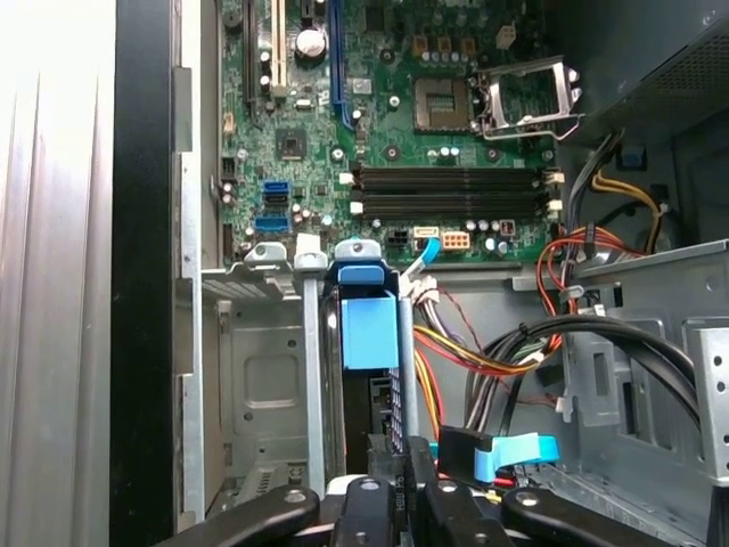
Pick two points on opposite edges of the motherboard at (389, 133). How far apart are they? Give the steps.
Physical size ≈ 22.7 cm
Edge pixels: (222, 133), (547, 133)
Size in the image = 547 - 222 = 325 px
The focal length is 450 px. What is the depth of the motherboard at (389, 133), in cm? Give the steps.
Distance from the camera = focal length · physical size / size in the image = 450 · 22.7 / 325 = 31.4 cm
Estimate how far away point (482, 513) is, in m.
0.103
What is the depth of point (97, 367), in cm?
30.3
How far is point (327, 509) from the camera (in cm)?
11.1
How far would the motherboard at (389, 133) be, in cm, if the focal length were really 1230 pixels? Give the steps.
Distance from the camera = focal length · physical size / size in the image = 1230 · 22.7 / 325 = 85.9 cm
